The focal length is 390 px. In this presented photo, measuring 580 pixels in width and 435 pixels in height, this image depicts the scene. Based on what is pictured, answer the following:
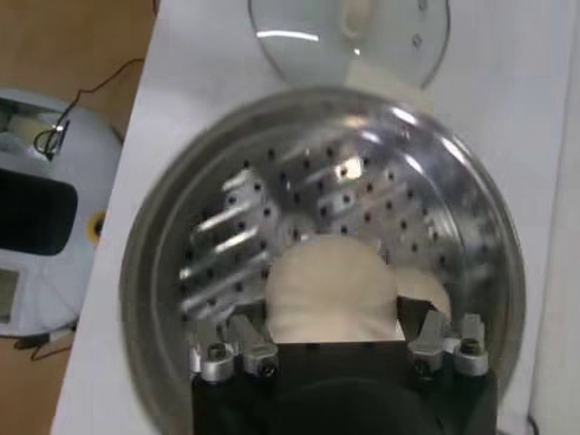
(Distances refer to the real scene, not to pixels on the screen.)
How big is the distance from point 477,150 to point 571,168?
151mm

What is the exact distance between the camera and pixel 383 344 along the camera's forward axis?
164 millimetres

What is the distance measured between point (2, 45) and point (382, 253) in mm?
1412

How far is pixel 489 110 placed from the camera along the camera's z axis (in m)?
0.55

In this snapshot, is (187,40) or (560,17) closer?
(187,40)

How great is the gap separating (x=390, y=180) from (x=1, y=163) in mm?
936

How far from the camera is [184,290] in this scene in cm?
33.2

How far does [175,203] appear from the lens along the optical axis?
0.32m

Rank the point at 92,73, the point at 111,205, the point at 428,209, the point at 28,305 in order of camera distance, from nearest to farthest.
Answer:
the point at 428,209
the point at 111,205
the point at 28,305
the point at 92,73

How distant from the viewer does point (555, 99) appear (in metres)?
0.56

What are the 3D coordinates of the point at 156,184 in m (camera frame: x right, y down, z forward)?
(-0.090, -0.022, 0.272)

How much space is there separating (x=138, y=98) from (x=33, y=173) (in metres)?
0.60

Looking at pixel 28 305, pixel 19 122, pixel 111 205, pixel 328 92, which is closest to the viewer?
pixel 328 92

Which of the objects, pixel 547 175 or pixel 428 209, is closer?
pixel 428 209

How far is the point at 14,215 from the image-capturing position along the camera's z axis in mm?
855

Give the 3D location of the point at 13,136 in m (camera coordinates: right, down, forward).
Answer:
(-0.709, -0.208, 1.061)

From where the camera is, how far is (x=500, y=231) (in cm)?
28.8

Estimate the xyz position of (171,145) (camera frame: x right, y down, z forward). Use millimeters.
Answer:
(-145, -88, 497)

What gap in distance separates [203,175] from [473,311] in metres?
0.26

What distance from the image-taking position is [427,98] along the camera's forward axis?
1.755 ft

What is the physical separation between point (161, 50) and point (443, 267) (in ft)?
1.41

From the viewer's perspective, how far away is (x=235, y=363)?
0.509 ft

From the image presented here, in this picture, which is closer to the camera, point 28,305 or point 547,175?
point 547,175
